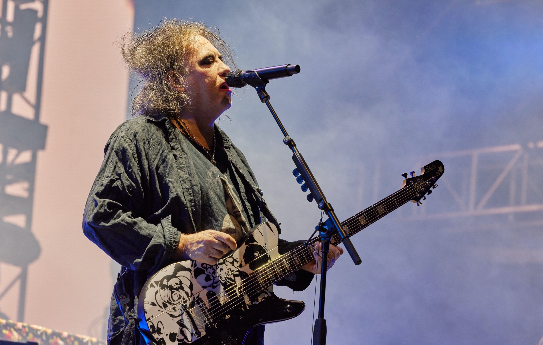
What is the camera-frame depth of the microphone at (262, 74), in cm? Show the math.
Opposite edges: (225, 80), (299, 72)
Actual size parallel to the image plane ≈ 21.7 cm
Apparent size = √((299 - 225)² + (80 - 72)²) = 74 px
Focal length ≈ 1420 px
Distance from the camera = focal length · actual size / apparent size = 1420 · 21.7 / 74 = 416.4 cm
